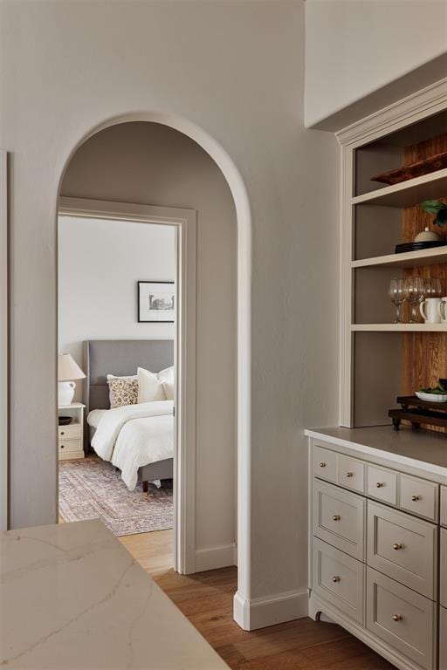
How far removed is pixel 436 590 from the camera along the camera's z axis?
214 cm

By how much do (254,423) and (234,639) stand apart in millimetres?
961

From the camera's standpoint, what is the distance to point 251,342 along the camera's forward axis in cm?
277

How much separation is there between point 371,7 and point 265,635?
2761 millimetres

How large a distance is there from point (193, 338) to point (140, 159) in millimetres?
1054

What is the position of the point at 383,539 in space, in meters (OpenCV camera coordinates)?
(0.64, 0.81, 2.39)

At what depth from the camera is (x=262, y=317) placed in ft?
9.17

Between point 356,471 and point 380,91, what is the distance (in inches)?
62.5

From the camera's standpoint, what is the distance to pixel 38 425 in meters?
2.26

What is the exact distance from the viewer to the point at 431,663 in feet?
7.07

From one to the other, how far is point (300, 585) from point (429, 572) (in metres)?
0.88

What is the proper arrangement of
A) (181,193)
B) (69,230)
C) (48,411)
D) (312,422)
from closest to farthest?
(48,411) → (312,422) → (181,193) → (69,230)

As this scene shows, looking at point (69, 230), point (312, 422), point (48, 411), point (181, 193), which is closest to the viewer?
point (48, 411)

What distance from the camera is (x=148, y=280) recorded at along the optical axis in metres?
7.32

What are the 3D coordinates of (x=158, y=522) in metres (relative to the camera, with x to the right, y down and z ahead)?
(-0.47, 1.37, 4.38)

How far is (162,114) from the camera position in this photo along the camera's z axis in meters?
2.58

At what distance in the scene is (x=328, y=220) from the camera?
2.98 metres

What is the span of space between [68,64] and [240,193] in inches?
35.5

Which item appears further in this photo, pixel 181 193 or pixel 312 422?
pixel 181 193

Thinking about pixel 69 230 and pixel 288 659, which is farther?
pixel 69 230

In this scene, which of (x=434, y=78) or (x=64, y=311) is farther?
(x=64, y=311)

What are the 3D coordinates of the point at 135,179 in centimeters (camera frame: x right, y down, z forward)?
(-49, -87, 334)

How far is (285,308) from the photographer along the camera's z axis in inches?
112
